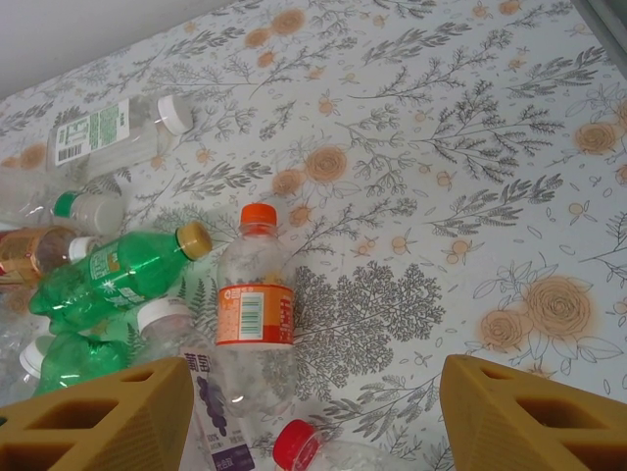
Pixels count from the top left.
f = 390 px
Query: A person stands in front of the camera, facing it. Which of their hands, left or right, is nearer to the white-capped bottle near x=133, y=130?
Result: right
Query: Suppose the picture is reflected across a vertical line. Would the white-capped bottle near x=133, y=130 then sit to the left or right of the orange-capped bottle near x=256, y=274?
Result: right
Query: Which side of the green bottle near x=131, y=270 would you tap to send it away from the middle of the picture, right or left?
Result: right
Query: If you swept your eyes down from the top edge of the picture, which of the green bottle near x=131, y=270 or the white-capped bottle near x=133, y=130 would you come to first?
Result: the white-capped bottle
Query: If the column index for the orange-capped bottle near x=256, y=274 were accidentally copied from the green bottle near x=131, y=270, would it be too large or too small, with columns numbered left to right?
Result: too small
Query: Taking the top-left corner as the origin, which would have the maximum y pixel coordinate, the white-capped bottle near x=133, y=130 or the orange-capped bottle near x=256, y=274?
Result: the orange-capped bottle
